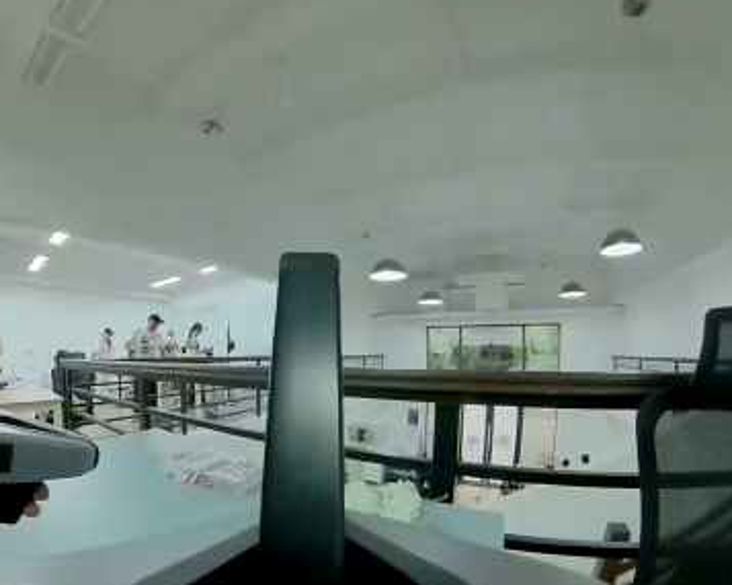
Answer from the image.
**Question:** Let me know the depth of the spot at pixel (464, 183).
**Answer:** 14 feet.

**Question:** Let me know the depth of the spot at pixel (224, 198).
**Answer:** 10 feet.

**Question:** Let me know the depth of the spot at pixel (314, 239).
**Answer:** 15 feet.

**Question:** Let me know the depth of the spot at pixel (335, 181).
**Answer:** 13 feet.

